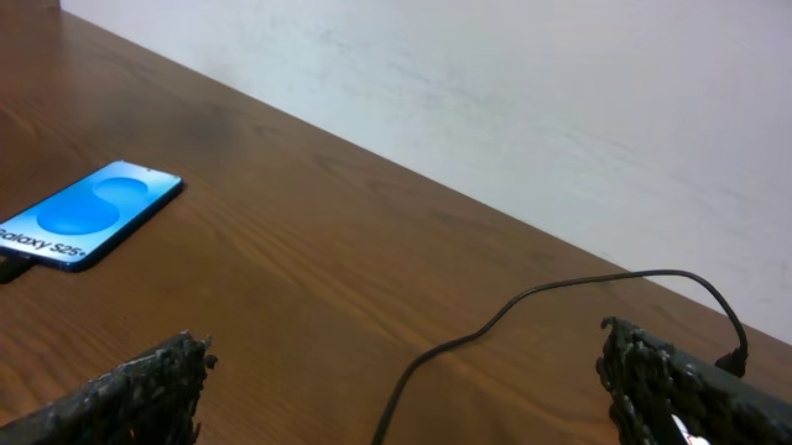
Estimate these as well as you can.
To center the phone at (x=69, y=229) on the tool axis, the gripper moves 0.258 meters left and 0.067 meters down.
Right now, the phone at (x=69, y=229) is 0.341 meters from the gripper tips.
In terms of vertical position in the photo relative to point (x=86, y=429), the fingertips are further up.
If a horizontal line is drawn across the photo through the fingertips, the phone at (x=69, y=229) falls above it.
